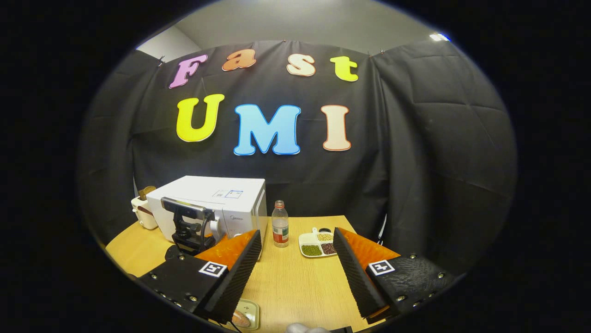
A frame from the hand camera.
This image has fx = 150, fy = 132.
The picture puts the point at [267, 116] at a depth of 86.6 cm.
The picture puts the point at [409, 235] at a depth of 66.9 cm.
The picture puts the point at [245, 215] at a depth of 39.7 cm.
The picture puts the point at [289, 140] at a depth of 89.3 cm.
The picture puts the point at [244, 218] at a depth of 39.9 cm.
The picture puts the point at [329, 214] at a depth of 95.9 cm.
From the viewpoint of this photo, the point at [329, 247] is 56.2 cm away.
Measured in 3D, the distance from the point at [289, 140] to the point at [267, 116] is 22.8 cm.
